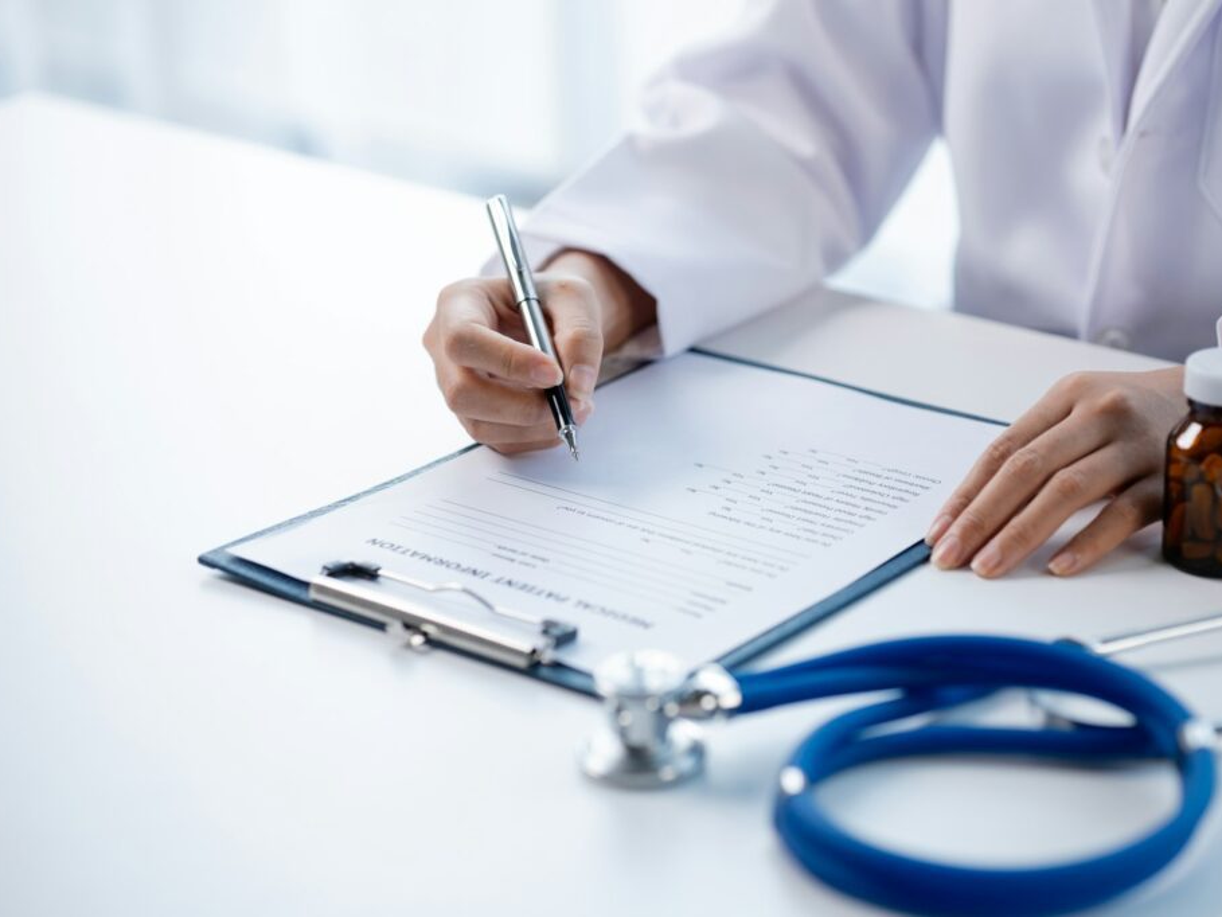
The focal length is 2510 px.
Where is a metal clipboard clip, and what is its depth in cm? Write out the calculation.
Pixel: (436, 621)
Edges: (312, 580), (576, 638)
Size in pixels = √((576 - 312)² + (638 - 580)²) = 270 px
True size ≈ 11.2 cm
Distance = focal length · true size / size in pixels = 2510 · 11.2 / 270 = 104.1 cm
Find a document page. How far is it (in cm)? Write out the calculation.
Pixel: (667, 508)
Edges: (237, 553), (998, 432)
Size in pixels = √((998 - 237)² + (553 - 432)²) = 771 px
True size ≈ 35.0 cm
Distance = focal length · true size / size in pixels = 2510 · 35.0 / 771 = 113.9 cm
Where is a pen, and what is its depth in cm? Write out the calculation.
Pixel: (531, 309)
Edges: (495, 196), (577, 459)
Size in pixels = √((577 - 495)² + (459 - 196)²) = 275 px
True size ≈ 13.7 cm
Distance = focal length · true size / size in pixels = 2510 · 13.7 / 275 = 125.0 cm
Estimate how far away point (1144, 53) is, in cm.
139.0
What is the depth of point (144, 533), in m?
1.152
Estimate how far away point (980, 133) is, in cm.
149.3
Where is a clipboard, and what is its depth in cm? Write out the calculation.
Pixel: (491, 619)
Edges: (205, 564), (925, 547)
Size in pixels = √((925 - 205)² + (564 - 547)²) = 720 px
True size ≈ 30.2 cm
Distance = focal length · true size / size in pixels = 2510 · 30.2 / 720 = 105.3 cm
